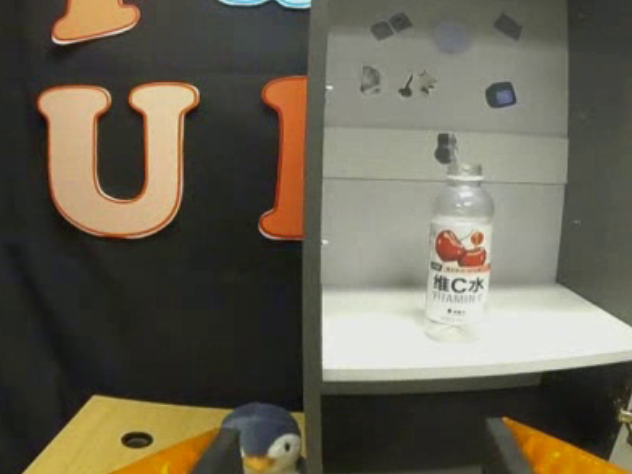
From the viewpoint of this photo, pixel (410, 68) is 67.3cm away.
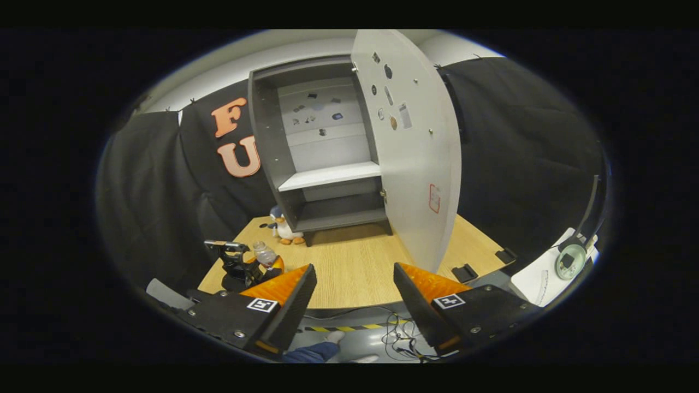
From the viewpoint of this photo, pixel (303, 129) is 75.1cm away.
